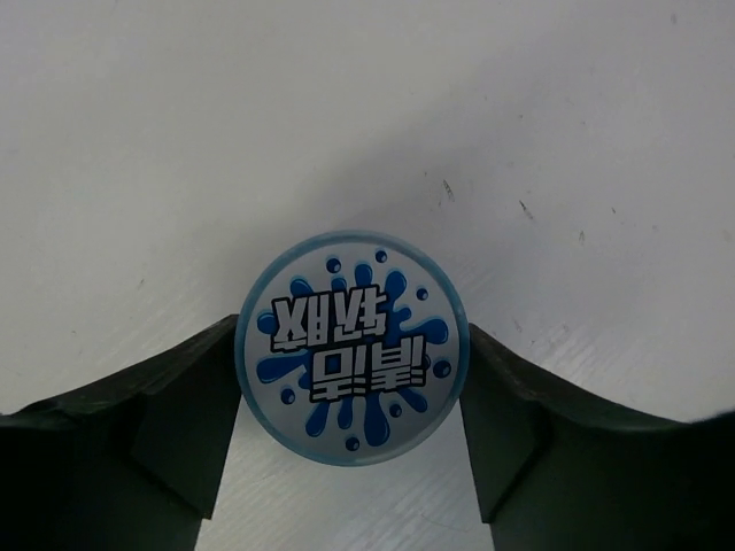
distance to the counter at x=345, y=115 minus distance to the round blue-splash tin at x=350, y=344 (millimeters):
73
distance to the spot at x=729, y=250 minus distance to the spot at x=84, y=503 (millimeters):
145
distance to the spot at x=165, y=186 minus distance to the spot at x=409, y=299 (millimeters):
61
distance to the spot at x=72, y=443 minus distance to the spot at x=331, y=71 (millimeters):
-131
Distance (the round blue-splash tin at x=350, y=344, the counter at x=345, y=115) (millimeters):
115
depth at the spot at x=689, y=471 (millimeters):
46
